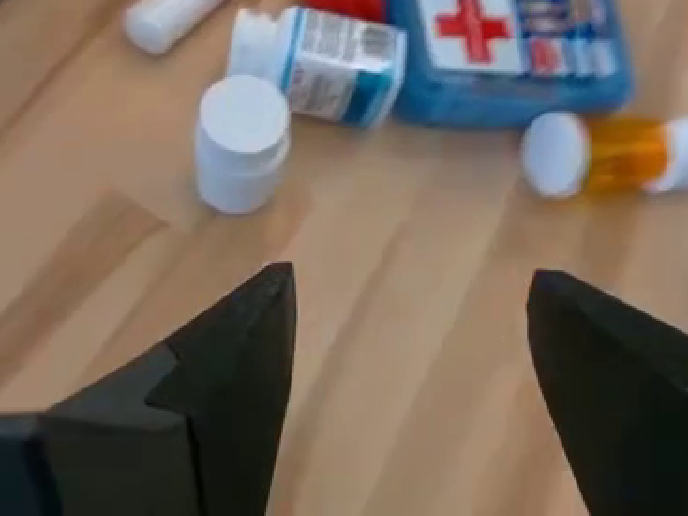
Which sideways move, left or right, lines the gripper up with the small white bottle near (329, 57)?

Left

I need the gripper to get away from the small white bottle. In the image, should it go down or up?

Down

